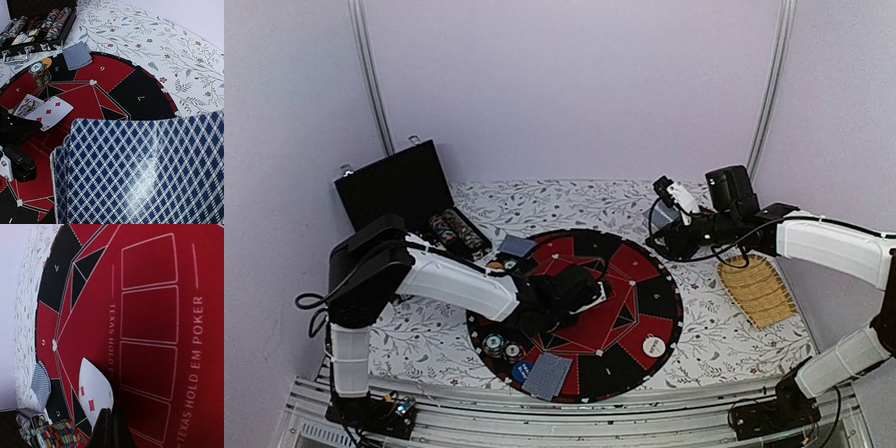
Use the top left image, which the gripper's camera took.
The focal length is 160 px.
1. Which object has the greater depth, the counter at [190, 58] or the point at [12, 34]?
The point at [12, 34]
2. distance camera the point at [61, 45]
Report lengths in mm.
419 mm
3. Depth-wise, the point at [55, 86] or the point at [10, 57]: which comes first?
The point at [55, 86]
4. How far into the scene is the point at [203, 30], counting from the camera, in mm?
390 mm
